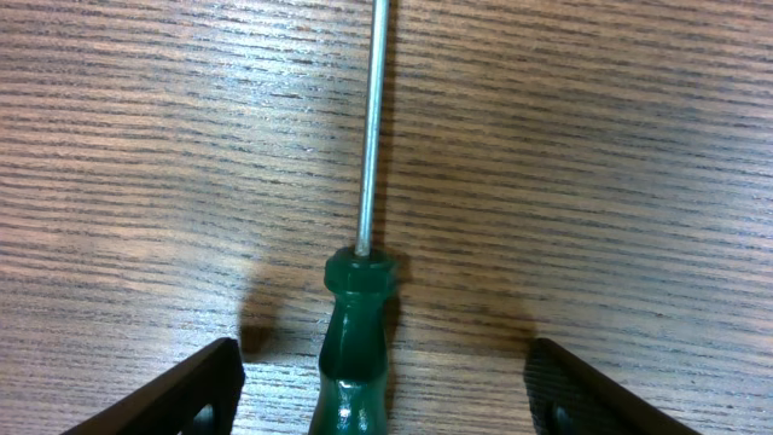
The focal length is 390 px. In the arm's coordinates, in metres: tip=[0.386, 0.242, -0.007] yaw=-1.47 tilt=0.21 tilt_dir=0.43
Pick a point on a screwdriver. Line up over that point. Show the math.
Screwdriver: at (360, 270)
Where the gripper would land: (383, 357)
Offset right in the picture ~ -0.004 m
Offset up in the picture ~ 0.026 m
Picture right, in the arm's axes = (cos(yaw), sin(yaw)) = (cos(-1.47), sin(-1.47)) = (0.101, -0.995)
Picture up, in the arm's axes = (-sin(yaw), cos(yaw)) = (0.995, 0.101)
Move = offset right * picture right + offset up * picture up = -0.004 * (0.101, -0.995) + 0.026 * (0.995, 0.101) = (0.025, 0.007) m
New position = tip + move = (0.386, 0.242) + (0.025, 0.007) = (0.411, 0.249) m
Distance to move = sqrt(0.025**2 + 0.007**2) = 0.026 m
Lined up already (within 0.02 m)? 0.026 >= 0.02, so no
